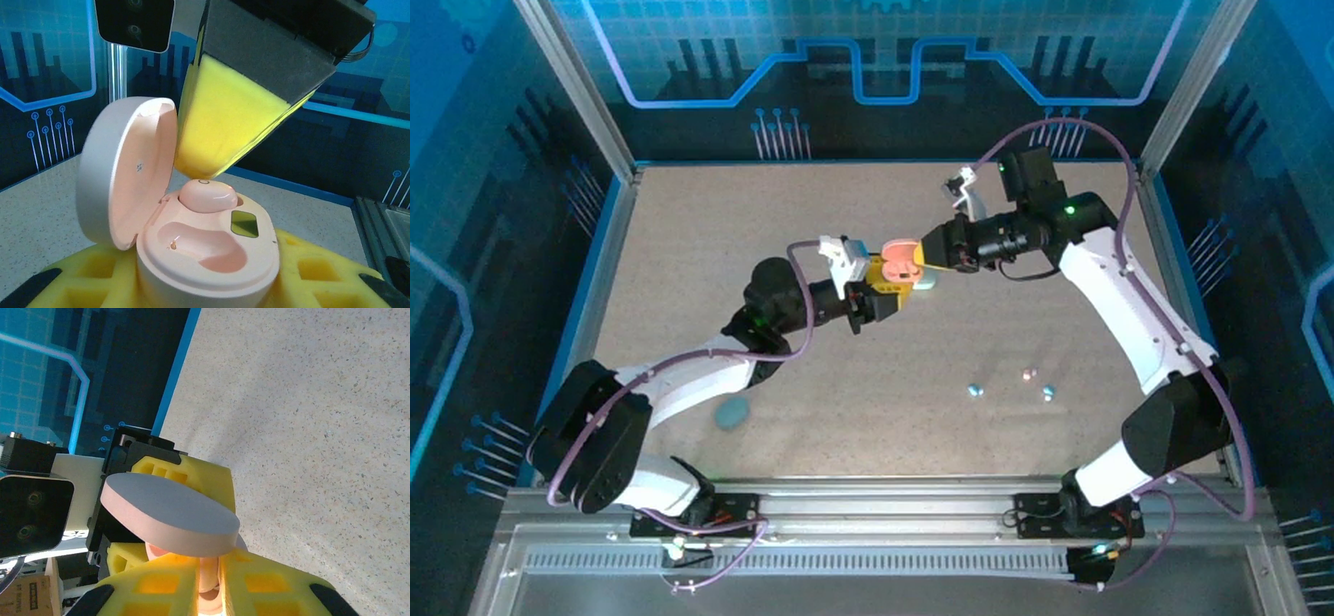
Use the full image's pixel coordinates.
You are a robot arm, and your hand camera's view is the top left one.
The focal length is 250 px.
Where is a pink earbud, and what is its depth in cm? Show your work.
Location: (206, 194)
Opposite edges: (178, 196), (237, 196)
Size in pixels = 237 - 178 = 59 px
Actual size ≈ 2.0 cm
Depth = focal length · actual size / size in pixels = 250 · 2.0 / 59 = 8.5 cm
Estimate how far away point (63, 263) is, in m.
0.06
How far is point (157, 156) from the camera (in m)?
0.09
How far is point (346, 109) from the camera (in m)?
0.58
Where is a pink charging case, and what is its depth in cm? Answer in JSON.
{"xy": [211, 263], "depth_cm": 6.4}
